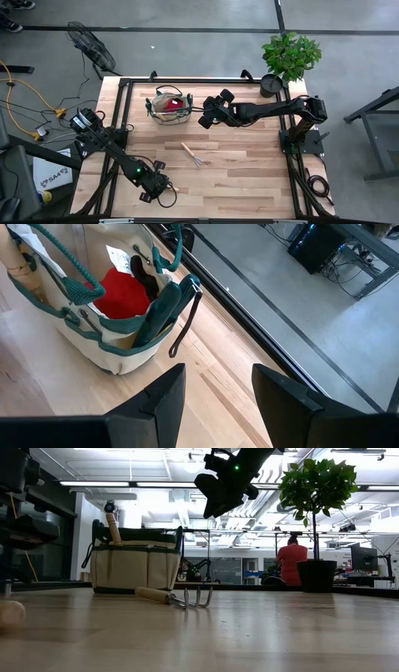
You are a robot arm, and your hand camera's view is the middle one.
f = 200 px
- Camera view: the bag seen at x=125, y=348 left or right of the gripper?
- Confirmed: left.
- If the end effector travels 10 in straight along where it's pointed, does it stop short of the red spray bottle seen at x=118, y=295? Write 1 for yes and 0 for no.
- 0
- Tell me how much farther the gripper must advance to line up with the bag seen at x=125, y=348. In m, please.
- Around 0.09 m forward.
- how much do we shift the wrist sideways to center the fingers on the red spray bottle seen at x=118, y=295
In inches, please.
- 4 in to the left.
